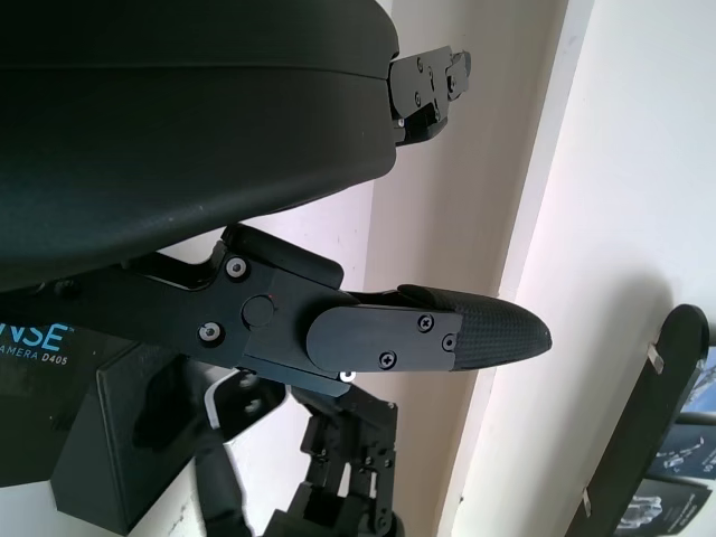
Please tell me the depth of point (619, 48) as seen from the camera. It's about 56.2 centimetres away.
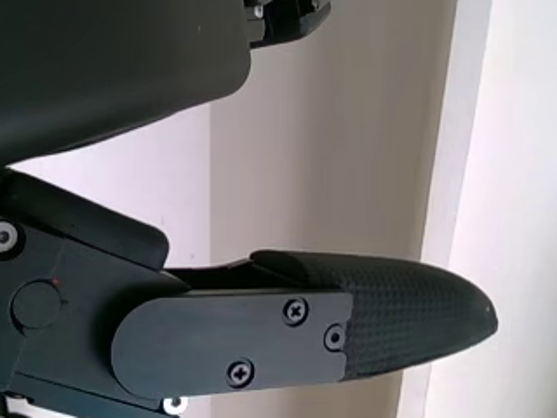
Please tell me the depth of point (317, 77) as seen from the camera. It's about 70.3 centimetres away.
